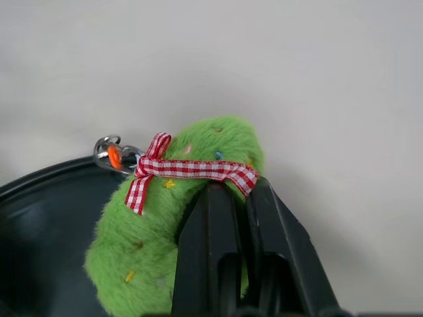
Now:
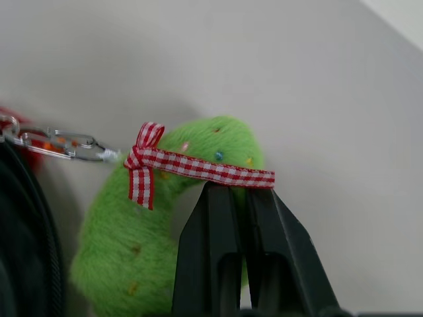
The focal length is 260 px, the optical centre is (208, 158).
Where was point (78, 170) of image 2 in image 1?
hidden
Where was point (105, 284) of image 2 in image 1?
moved
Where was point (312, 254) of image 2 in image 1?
on the gripper
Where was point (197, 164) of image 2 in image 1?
moved
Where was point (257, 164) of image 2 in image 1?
moved
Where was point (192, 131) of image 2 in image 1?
moved
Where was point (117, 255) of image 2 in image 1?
moved
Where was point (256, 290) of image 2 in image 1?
on the gripper
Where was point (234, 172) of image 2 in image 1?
moved
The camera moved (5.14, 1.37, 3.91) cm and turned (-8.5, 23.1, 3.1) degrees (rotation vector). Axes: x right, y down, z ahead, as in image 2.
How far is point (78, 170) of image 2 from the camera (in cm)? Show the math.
Match in image 1: hidden, so can't triangulate
Estimated depth ≈ 12.0 cm
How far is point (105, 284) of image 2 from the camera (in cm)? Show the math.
Match in image 1: it moved, so can't triangulate
Estimated depth ≈ 7.9 cm
